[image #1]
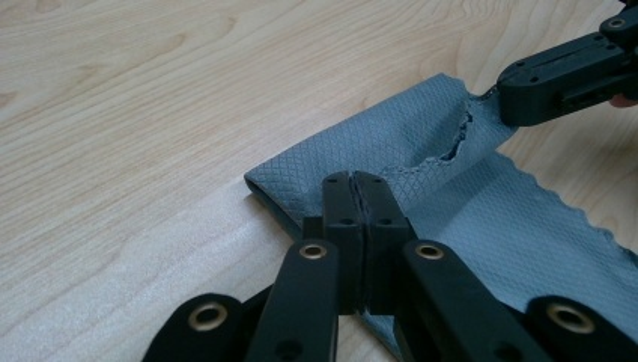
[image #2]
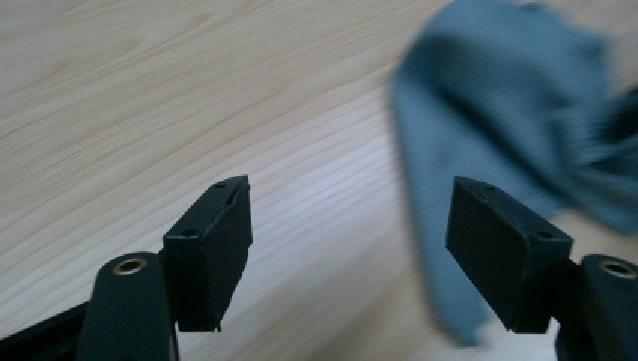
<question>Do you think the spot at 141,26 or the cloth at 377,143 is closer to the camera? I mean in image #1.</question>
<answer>The cloth at 377,143.</answer>
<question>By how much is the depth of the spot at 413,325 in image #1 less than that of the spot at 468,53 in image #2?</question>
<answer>0.090 m.</answer>
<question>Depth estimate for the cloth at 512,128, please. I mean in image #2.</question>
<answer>0.158 m.</answer>
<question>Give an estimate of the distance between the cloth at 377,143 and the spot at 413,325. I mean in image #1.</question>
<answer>0.084 m.</answer>
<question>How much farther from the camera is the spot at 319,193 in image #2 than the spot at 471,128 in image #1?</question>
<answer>0.026 m.</answer>
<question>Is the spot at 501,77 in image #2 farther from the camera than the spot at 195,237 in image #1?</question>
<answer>Yes.</answer>
